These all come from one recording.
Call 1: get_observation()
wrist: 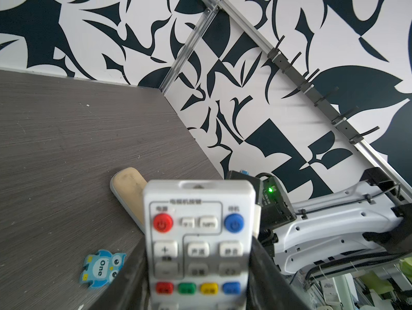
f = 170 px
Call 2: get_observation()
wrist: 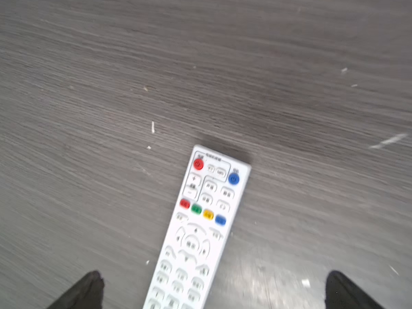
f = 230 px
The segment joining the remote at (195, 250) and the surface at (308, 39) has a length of 18 centimetres.
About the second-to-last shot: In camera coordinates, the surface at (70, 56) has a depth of 50 centimetres.
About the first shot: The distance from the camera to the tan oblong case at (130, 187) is 40 centimetres.
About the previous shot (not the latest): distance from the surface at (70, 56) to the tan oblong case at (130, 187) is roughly 44 centimetres
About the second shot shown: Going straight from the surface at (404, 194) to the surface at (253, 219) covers 11 centimetres.
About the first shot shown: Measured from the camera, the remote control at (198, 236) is 7 centimetres away.
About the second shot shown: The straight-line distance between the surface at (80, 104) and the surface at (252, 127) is 18 centimetres.
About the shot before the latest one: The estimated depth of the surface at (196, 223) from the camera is 7 centimetres.
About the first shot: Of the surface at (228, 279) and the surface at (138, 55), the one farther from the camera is the surface at (138, 55).
